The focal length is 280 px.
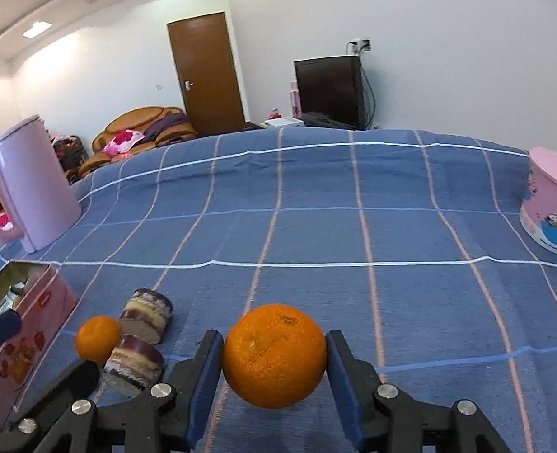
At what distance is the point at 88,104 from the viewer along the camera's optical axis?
3.13m

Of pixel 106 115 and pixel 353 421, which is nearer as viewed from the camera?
pixel 353 421

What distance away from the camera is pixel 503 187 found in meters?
0.26

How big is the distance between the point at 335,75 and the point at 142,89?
3223 mm

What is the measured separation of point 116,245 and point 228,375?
0.26m

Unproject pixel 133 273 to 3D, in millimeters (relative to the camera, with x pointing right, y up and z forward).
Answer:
(-139, -42, 239)

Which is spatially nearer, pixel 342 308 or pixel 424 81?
pixel 342 308

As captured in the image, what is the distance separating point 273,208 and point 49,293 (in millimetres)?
246

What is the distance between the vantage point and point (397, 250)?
0.22m

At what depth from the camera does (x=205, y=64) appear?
142.23 inches

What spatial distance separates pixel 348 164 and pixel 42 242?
1.586 ft

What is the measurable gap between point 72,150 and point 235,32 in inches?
113.60

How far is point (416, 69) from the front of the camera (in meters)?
1.05

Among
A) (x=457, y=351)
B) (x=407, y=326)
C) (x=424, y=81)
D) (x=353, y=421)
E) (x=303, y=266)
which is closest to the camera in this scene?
(x=353, y=421)

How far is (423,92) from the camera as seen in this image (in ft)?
3.53

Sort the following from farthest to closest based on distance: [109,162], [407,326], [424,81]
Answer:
[109,162] > [424,81] > [407,326]

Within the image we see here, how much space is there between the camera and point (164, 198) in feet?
1.18

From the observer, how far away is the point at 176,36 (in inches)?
127.07

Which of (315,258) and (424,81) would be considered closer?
(315,258)

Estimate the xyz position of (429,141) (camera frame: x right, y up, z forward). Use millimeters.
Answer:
(186, 111, 298)

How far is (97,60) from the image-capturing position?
289.6 centimetres

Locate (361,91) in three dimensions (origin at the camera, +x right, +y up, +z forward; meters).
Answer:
(0.451, 0.753, 1.349)

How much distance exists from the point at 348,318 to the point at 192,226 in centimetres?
20.0
